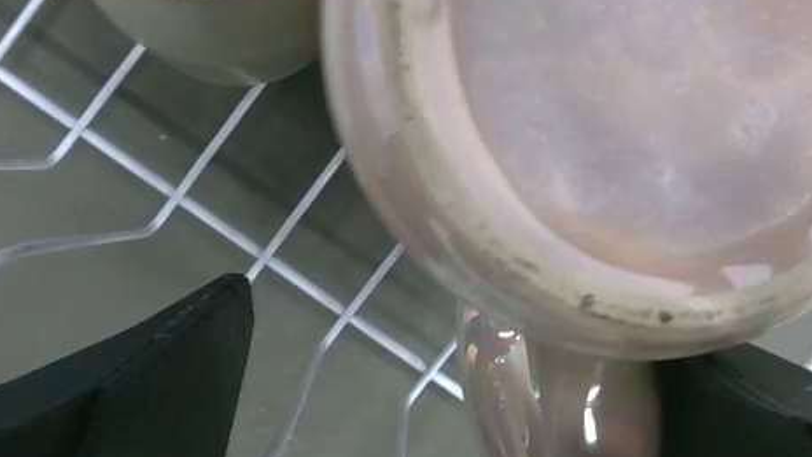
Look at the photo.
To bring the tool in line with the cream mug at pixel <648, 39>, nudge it right.
